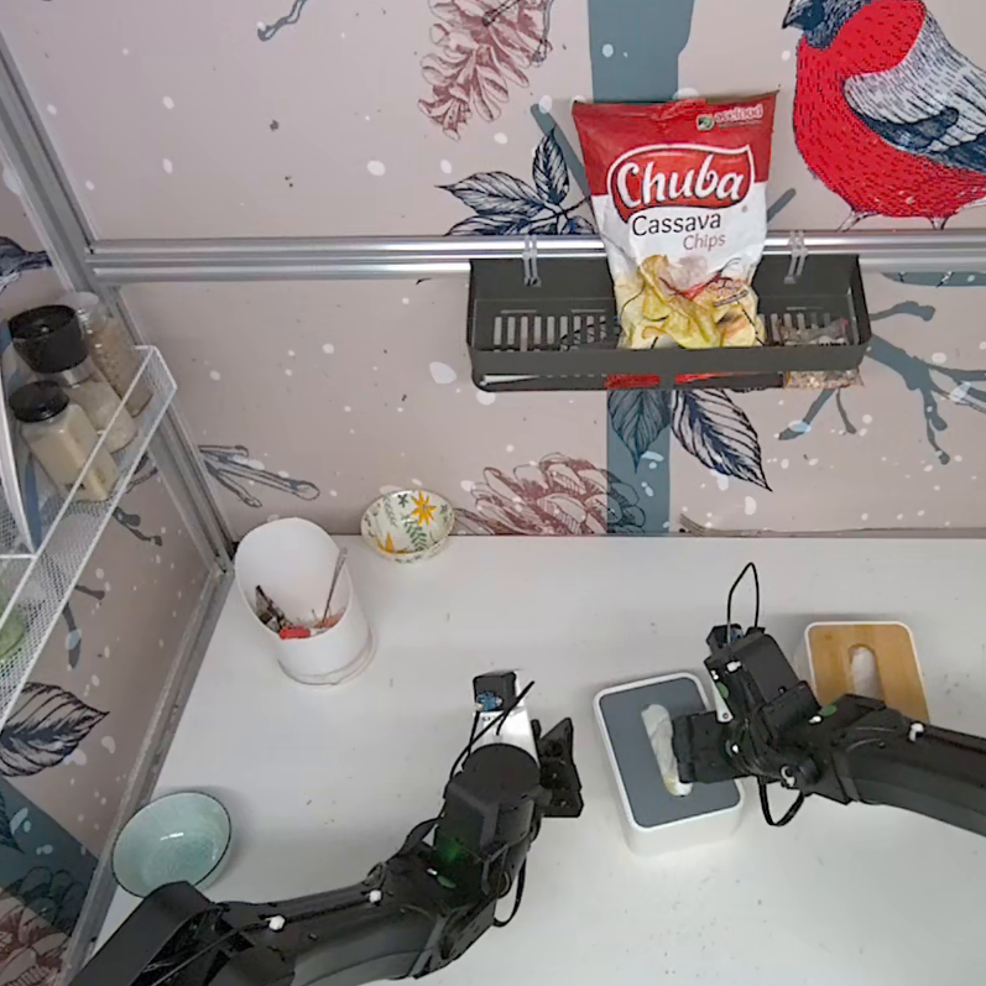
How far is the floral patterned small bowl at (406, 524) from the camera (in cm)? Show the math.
Endpoints: (359, 524), (454, 524)
Physical size: about 12.5 cm
Apparent size = 454 - 359 = 95 px
Focal length: about 900 px
Distance = focal length * physical size / apparent size = 900 * 12.5 / 95 = 118.4 cm
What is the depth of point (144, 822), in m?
0.909
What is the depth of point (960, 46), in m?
0.838
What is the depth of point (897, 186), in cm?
93.4
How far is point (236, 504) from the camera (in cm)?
122.4
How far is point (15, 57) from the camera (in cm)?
80.6
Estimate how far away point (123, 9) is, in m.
0.775
